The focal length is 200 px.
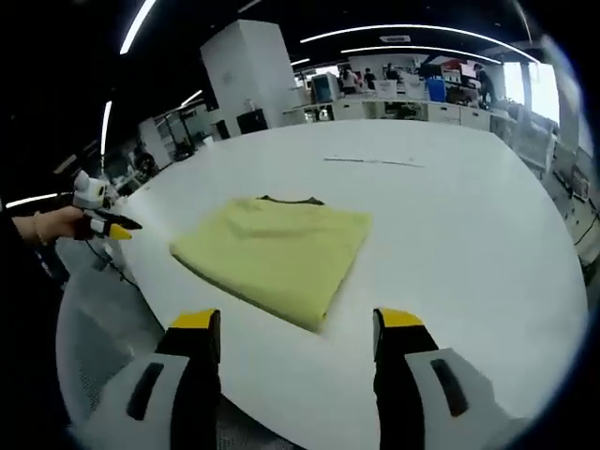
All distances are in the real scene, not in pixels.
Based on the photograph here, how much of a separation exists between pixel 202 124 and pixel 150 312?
618.9 centimetres

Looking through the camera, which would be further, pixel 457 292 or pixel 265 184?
pixel 265 184

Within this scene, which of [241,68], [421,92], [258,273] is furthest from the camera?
[241,68]

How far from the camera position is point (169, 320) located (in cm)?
24.5

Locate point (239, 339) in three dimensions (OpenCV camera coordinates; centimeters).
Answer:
(-6.9, 13.8, 20.5)

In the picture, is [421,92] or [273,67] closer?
[421,92]

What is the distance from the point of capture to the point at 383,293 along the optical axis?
0.208m

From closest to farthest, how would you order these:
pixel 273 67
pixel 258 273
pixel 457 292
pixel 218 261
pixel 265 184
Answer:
pixel 457 292, pixel 258 273, pixel 218 261, pixel 265 184, pixel 273 67

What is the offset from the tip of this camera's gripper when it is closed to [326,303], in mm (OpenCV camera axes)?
(24, 35, 90)

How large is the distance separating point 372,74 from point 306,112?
3.699 m

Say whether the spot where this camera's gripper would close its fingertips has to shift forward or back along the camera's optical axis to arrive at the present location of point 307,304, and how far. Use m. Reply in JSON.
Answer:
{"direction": "forward", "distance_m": 0.096}

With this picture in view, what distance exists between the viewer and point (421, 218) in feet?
0.925

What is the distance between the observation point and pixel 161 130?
4.673 meters

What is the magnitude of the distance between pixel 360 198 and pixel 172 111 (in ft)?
22.259

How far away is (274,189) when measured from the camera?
0.492 meters

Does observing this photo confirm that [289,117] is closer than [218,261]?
No

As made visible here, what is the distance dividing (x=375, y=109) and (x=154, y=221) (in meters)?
3.074

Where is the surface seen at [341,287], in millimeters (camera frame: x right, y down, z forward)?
(56, 76, 234)

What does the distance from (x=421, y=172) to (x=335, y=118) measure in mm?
2189

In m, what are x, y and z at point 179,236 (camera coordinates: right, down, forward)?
(-0.294, 0.028, 0.439)

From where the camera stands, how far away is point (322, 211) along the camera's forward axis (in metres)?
0.351

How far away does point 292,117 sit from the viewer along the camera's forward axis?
2.977m

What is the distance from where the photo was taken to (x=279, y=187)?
19.34 inches

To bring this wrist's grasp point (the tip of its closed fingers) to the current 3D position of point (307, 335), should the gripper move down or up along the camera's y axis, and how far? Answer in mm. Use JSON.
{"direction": "down", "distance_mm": 64}

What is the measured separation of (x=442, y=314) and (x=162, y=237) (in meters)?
0.616

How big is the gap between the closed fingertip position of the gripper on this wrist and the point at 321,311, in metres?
0.095

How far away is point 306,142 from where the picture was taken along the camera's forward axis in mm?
764
